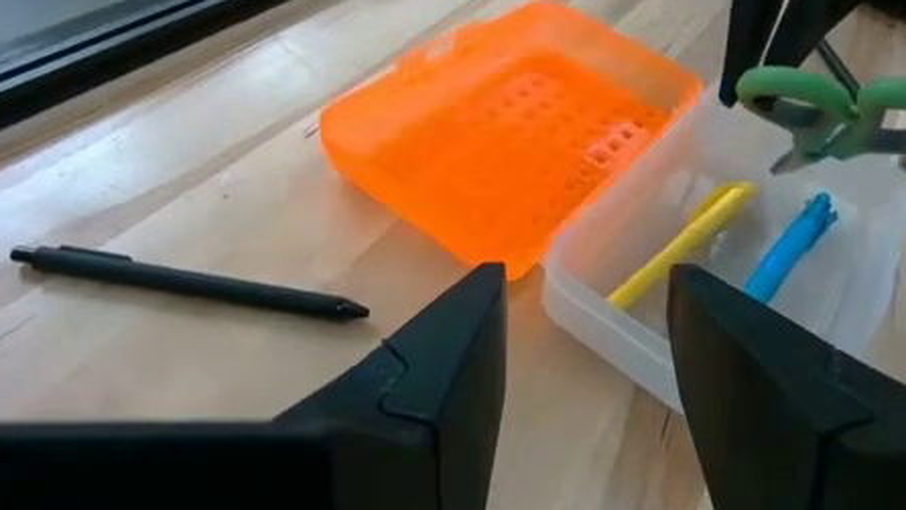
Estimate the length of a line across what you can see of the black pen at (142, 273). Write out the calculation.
Real span ~ 14.5 cm
Endpoints: (13, 251), (367, 312)
Apparent span = sqrt((367 - 13)**2 + (312 - 251)**2) = 359 px
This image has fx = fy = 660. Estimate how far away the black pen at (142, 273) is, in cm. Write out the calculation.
Distance from the camera = focal length * real span / apparent span = 660 * 14.5 / 359 = 26.7 cm
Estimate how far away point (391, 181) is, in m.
0.34
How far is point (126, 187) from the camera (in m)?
0.31
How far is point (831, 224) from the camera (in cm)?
38.0
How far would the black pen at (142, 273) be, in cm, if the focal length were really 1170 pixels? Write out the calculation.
Distance from the camera = focal length * real span / apparent span = 1170 * 14.5 / 359 = 47.3 cm
